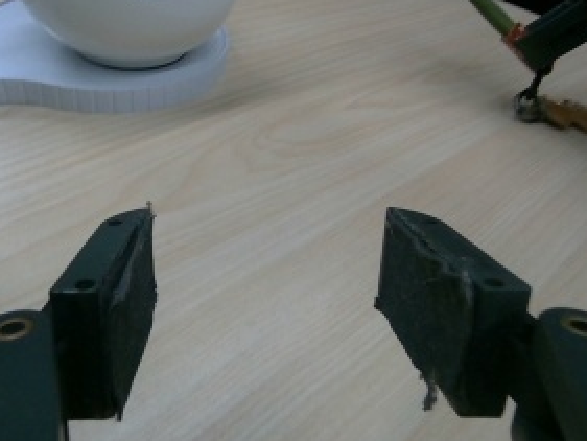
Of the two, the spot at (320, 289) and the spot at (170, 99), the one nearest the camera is the spot at (320, 289).
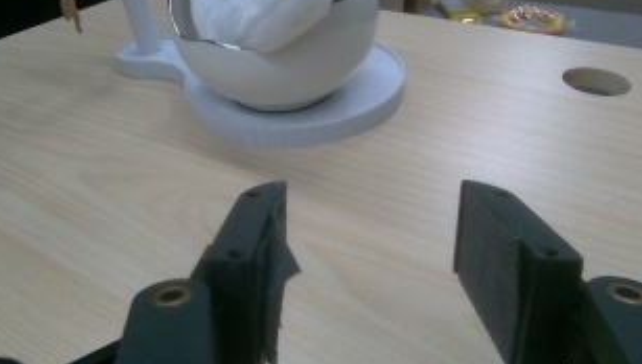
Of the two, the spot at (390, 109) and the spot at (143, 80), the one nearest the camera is the spot at (390, 109).
